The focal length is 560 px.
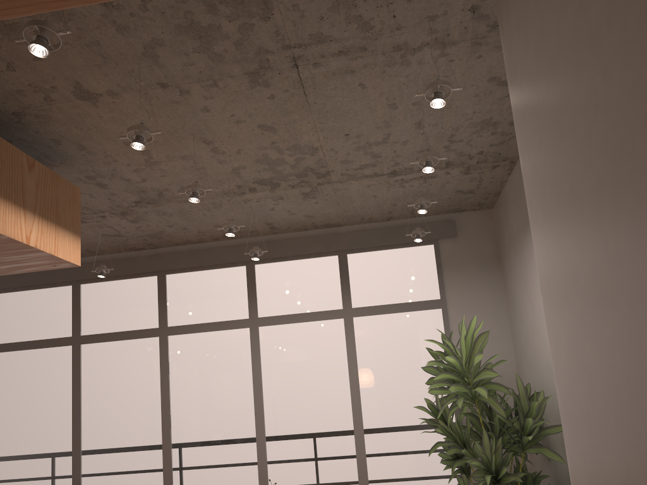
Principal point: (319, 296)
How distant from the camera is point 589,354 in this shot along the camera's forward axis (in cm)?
142

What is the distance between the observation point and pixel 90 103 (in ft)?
10.8

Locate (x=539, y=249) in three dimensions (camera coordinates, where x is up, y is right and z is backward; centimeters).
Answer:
(15, 70, -177)

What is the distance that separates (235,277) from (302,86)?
310 cm

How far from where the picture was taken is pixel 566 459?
4.19 meters

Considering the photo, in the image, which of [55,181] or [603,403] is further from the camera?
[55,181]

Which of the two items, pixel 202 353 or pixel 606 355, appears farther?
pixel 202 353

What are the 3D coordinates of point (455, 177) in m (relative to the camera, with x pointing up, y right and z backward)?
(1.05, 1.21, -4.93)

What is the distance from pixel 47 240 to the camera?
3.54 meters

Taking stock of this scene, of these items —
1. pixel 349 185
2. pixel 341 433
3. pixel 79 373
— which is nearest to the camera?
pixel 349 185

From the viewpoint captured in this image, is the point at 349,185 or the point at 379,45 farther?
the point at 349,185

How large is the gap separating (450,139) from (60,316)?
4.68 metres

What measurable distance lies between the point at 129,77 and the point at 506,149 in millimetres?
2877

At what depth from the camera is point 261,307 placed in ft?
19.8

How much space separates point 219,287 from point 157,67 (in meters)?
3.32

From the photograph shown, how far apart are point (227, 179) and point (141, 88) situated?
1.42 meters

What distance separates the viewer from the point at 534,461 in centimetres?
520

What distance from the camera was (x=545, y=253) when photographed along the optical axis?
1713 millimetres

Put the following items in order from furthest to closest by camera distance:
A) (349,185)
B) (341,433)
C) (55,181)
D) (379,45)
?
(341,433) > (349,185) > (55,181) > (379,45)

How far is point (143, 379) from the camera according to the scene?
6.06 meters

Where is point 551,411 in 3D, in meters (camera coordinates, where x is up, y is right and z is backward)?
(-0.92, 1.85, -4.46)

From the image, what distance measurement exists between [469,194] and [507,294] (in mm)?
1094

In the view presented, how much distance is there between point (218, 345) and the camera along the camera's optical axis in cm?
602
